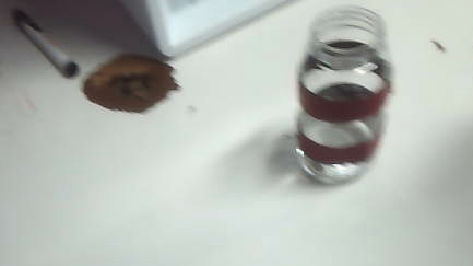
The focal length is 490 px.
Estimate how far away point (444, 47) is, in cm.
47.0
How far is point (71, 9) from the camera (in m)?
0.61
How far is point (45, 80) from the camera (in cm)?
54.5
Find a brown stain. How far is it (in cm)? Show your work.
Location: (132, 82)
Edge pixels: (97, 103), (166, 63)
Apparent size = sqrt((166 - 97)**2 + (103 - 63)**2) = 80 px
Actual size ~ 8.4 cm
Distance = focal length * actual size / apparent size = 490 * 8.4 / 80 = 51.5 cm
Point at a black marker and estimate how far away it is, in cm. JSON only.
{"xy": [28, 25], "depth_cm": 59.0}
